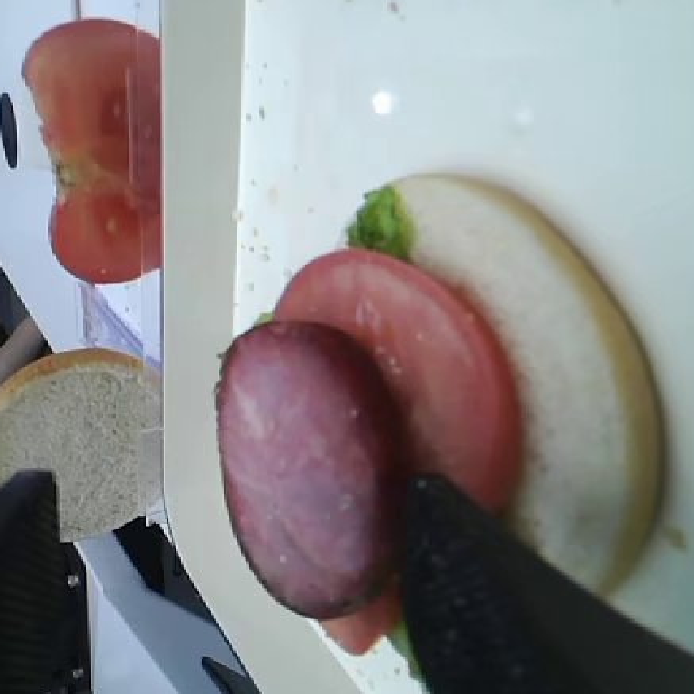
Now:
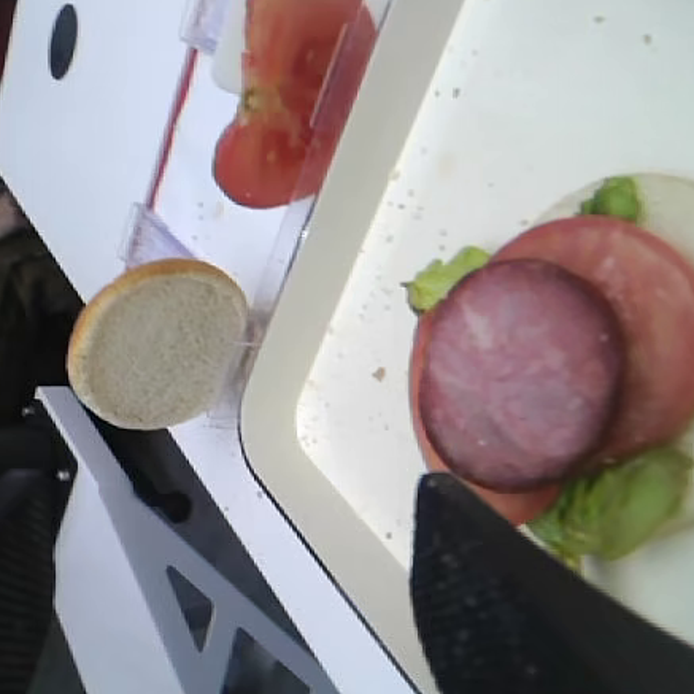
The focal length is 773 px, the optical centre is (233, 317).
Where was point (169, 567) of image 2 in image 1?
[203, 659]
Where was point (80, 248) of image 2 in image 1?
[61, 333]
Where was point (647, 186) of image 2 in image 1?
[407, 194]
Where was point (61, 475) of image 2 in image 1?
[71, 581]
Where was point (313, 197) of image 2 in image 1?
[161, 263]
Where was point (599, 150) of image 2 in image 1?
[384, 150]
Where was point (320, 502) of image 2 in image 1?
[255, 597]
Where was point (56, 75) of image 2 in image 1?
[12, 164]
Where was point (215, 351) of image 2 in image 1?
[138, 438]
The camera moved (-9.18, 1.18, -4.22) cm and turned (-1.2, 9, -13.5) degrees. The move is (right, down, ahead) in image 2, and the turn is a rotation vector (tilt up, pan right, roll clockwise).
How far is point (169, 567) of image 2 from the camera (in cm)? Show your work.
Match in image 1: (203, 659)
Lens distortion: small
Corrected for the turn = (203, 659) rotated by (1.2, -9, 13.5) degrees = (2, 618)
Parallax in x = 2 - 169 = -167 px
Pixels from centre = 2 - 233 = -231 px
Depth = (focal length * move right - pixels from centre * move ahead) / parallax = (773 * (-9.18) - (-231) * (-4.22)) / (-167) = (-7096.14 - 974.82) / (-167) = -8070.96 / (-167) = 48.3 cm
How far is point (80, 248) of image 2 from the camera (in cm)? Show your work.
Match in image 1: (61, 333)
Lens distortion: small
Corrected for the turn = (61, 333) rotated by (1.2, -9, 13.5) degrees = (-68, 260)
Parallax in x = -68 - 80 = -148 px
Pixels from centre = -68 - 233 = -301 px
Depth = (focal length * move right - pixels from centre * move ahead) / parallax = (773 * (-9.18) - (-301) * (-4.22)) / (-148) = (-7096.14 - 1270.22) / (-148) = -8366.36 / (-148) = 56.5 cm
